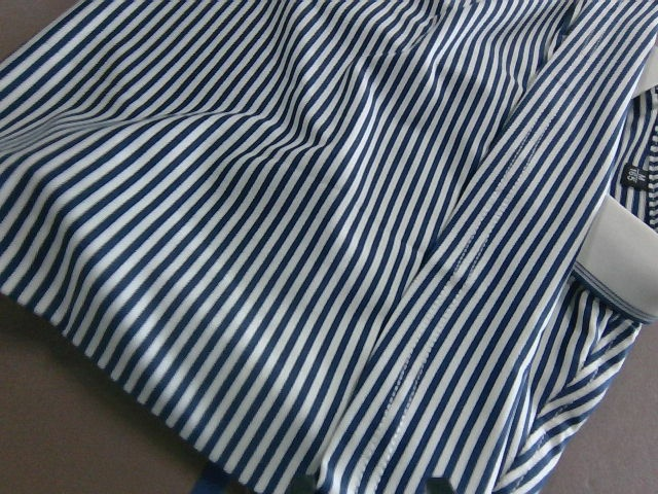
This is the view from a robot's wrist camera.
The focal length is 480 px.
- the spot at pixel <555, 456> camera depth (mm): 197
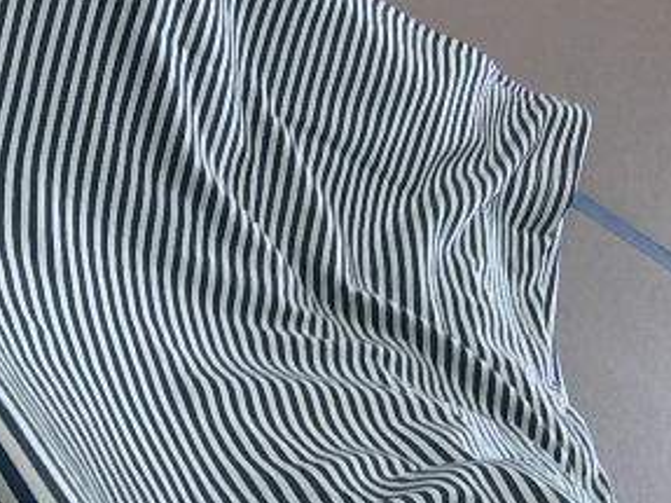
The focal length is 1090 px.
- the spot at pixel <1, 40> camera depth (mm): 388
